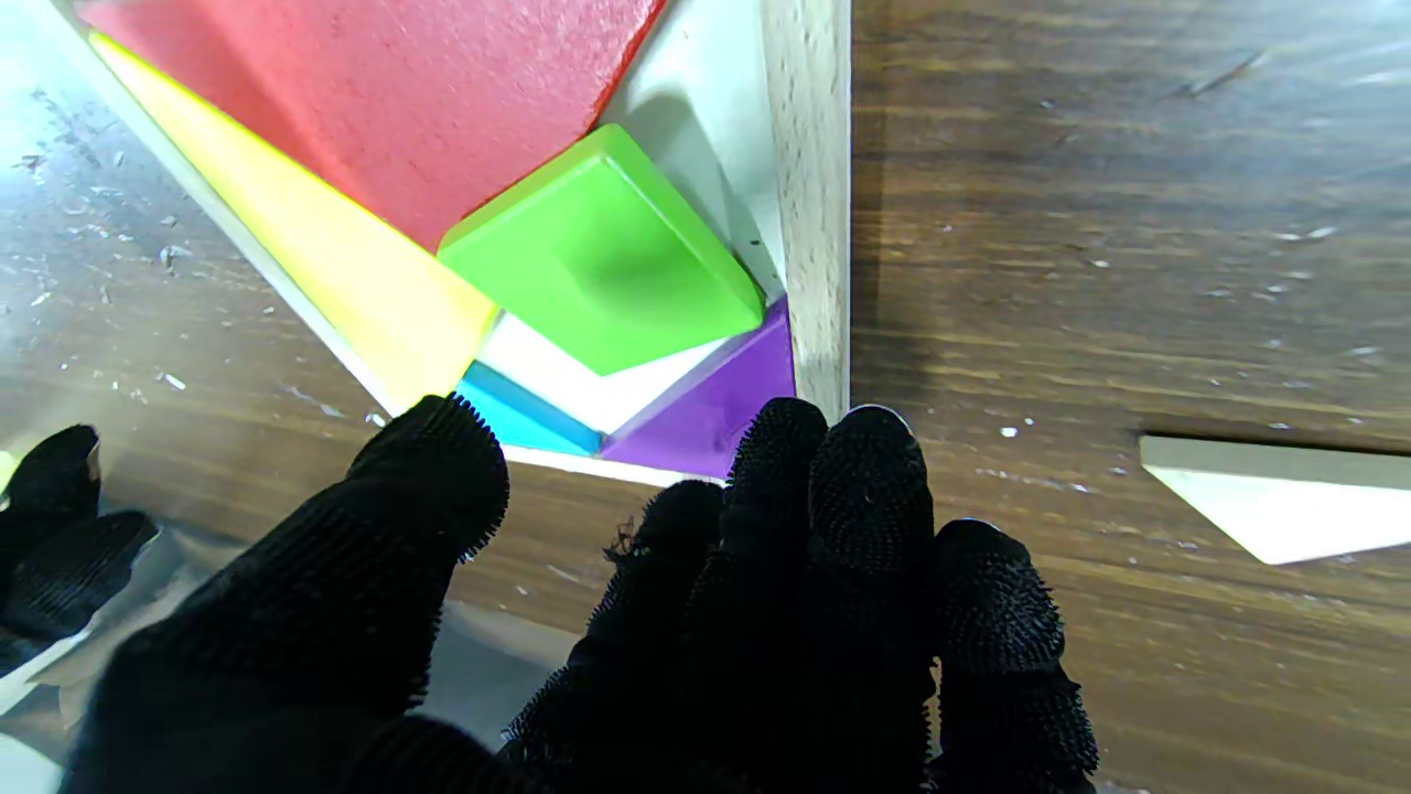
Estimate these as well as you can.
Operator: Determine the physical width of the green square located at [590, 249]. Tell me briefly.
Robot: Around 4.7 cm across.
